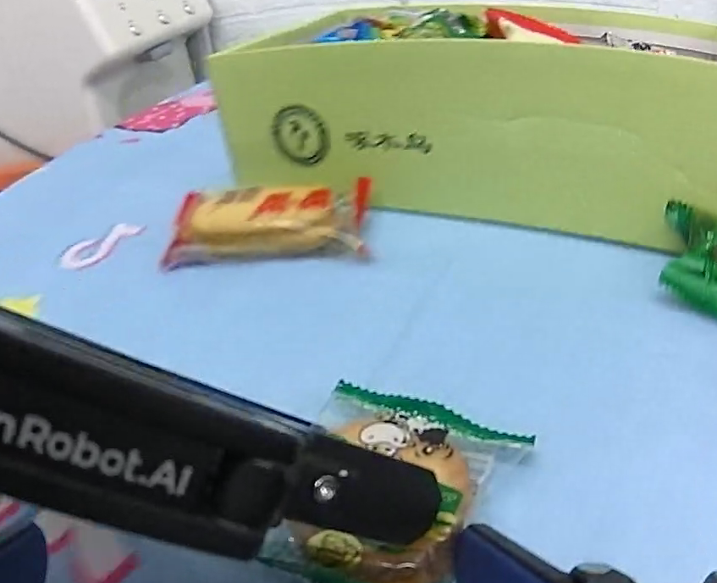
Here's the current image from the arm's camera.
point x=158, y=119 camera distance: 60.2 centimeters
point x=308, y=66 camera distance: 31.2 centimeters
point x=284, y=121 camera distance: 33.7 centimeters
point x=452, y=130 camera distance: 29.5 centimeters
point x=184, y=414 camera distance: 7.9 centimeters
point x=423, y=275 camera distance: 27.8 centimeters
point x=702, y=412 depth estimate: 18.9 centimeters
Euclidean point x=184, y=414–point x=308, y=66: 26.8 centimeters
